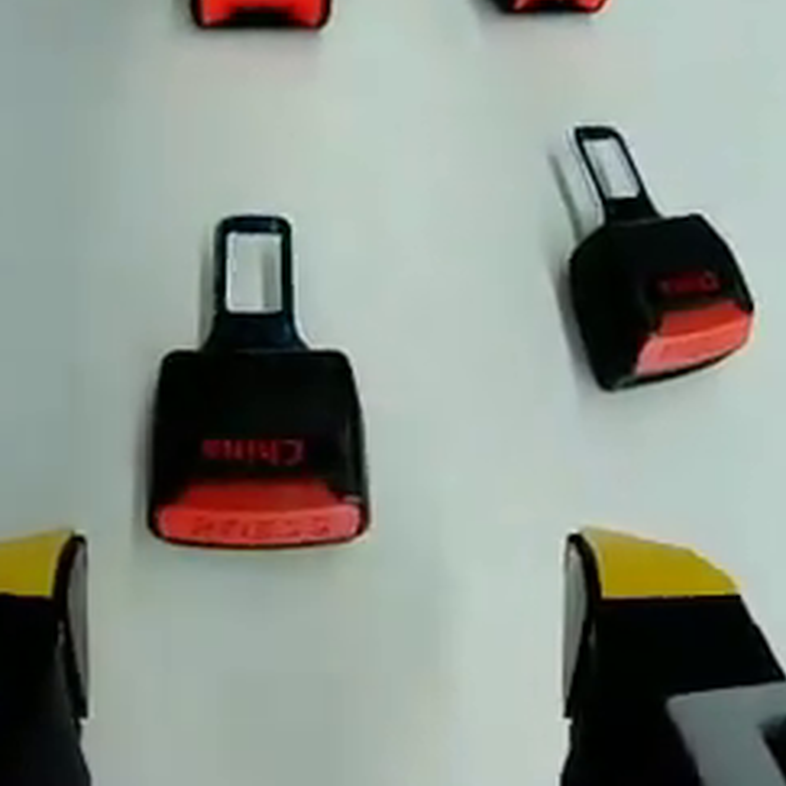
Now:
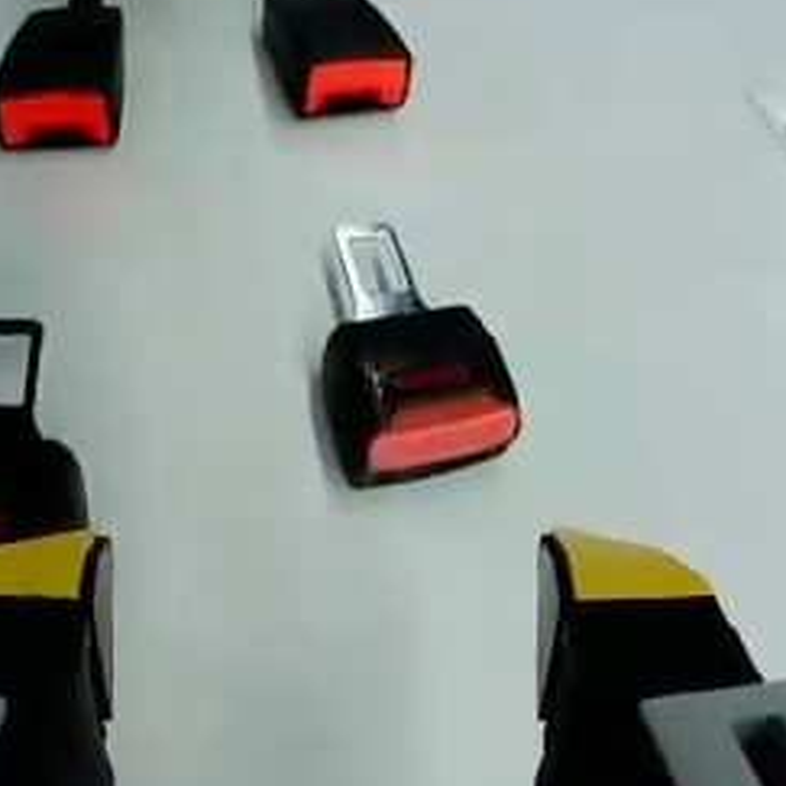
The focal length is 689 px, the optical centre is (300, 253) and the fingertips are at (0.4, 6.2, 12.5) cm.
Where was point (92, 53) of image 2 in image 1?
out of view
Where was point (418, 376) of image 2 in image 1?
[680, 282]
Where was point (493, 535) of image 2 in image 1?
[708, 442]
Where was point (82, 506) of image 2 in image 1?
[359, 418]
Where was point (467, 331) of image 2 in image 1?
[705, 239]
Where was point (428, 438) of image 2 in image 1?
[688, 342]
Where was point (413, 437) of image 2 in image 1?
[678, 341]
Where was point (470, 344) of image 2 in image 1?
[710, 252]
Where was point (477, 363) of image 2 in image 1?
[720, 271]
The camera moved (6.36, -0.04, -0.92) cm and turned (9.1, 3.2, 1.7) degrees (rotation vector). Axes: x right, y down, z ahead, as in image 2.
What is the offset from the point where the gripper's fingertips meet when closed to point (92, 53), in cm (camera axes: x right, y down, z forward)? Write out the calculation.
Same point in image 1: out of view, so can't triangulate
Depth ≈ 25.5 cm
Right of the camera ≈ -8.2 cm
Down from the camera ≈ -7.9 cm
Offset = (right, down, depth) − fingertips = (-8.2, -7.9, 25.5) − (0.4, 6.2, 12.5) = (-8.6, -14.1, 13.0) cm
Between the fingers? no
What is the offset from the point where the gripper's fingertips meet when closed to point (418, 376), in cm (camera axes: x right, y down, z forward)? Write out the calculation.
Same point in image 1: (680, 282)
Lens distortion: too large to triangulate
Depth ≈ 18.6 cm
Right of the camera = (x − centre x) × depth ÷ focal length = (418 − 300) × 18.6 ÷ 689 = 3.2 cm
Down from the camera = (y − centre y) × depth ÷ focal length = (376 − 253) × 18.6 ÷ 689 = 3.3 cm
Offset = (right, down, depth) − fingertips = (3.2, 3.3, 18.6) − (0.4, 6.2, 12.5) = (2.8, -2.9, 6.1) cm
Between the fingers? no
